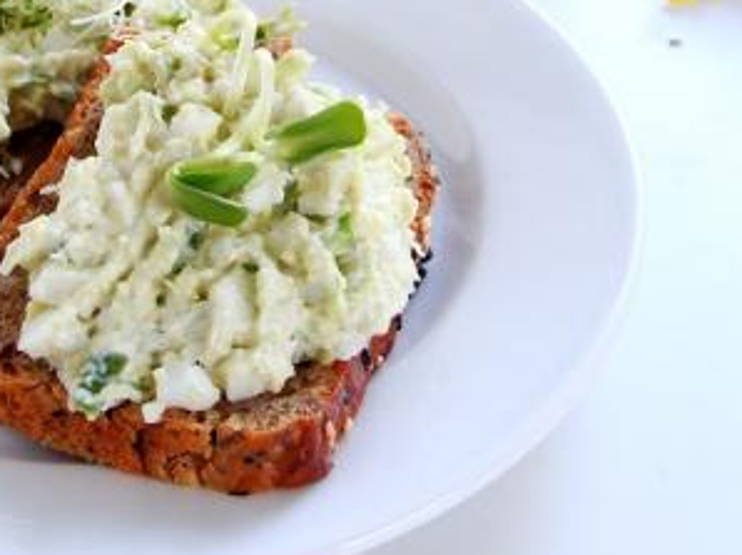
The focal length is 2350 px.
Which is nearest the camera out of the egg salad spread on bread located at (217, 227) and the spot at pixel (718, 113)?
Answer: the egg salad spread on bread located at (217, 227)
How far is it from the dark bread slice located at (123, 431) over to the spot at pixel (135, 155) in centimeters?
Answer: 6.4 centimeters
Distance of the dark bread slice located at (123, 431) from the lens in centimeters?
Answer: 51.4 centimeters
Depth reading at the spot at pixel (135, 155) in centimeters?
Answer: 53.7 centimeters
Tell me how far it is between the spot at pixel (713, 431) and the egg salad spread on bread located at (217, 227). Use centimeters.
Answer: 13.1 centimeters
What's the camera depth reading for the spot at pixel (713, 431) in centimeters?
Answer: 55.6 centimeters
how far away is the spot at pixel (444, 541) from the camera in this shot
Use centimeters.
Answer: 52.8 centimeters
